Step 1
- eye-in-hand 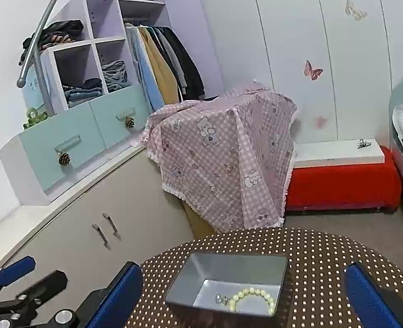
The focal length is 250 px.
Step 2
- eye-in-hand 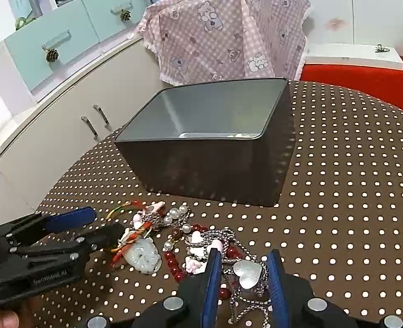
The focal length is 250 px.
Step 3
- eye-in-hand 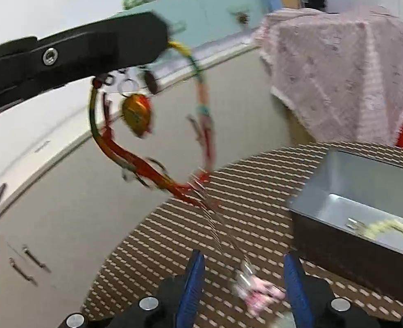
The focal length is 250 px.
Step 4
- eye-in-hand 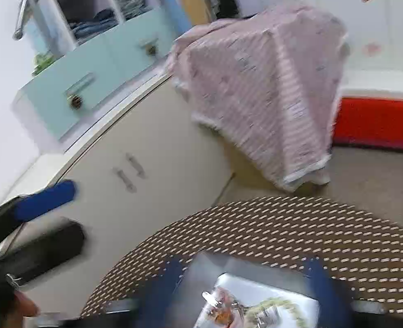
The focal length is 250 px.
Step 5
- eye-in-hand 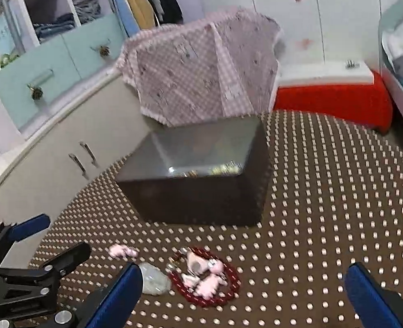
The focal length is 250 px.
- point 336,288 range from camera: 0.15 meters
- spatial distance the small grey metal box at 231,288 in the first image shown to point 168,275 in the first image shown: 0.13 meters
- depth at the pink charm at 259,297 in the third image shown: 0.20 meters
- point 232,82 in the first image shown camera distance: 1.68 meters
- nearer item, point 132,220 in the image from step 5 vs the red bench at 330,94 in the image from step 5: Point 132,220 in the image from step 5
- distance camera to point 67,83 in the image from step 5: 0.93 meters
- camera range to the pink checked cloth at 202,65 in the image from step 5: 0.99 meters
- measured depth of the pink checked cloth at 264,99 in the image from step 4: 0.92 meters
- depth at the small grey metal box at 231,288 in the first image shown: 0.34 meters
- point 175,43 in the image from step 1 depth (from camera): 1.49 meters
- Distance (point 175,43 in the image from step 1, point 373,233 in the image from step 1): 1.65 meters
